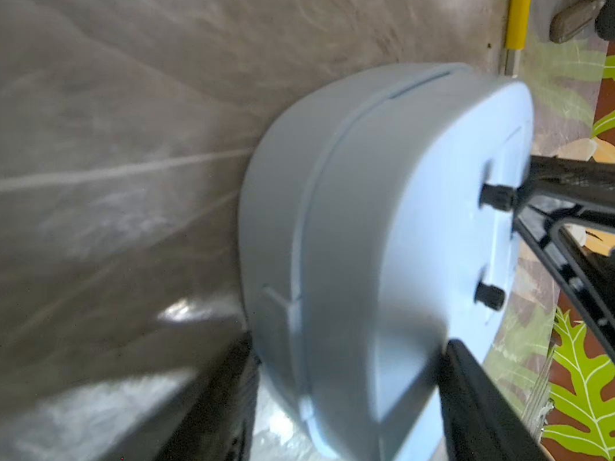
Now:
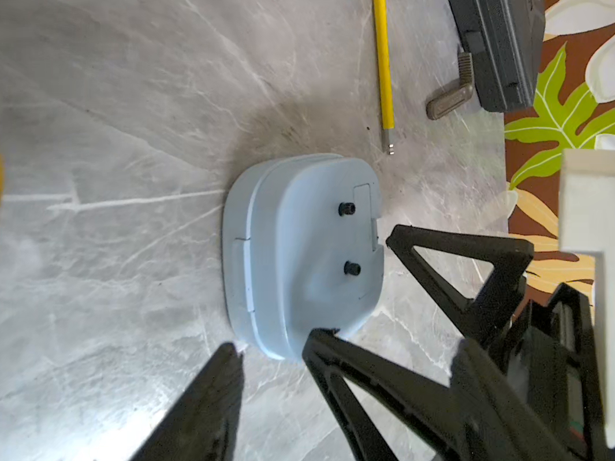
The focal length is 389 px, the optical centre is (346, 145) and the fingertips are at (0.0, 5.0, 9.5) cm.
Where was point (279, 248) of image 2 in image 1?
[382, 288]
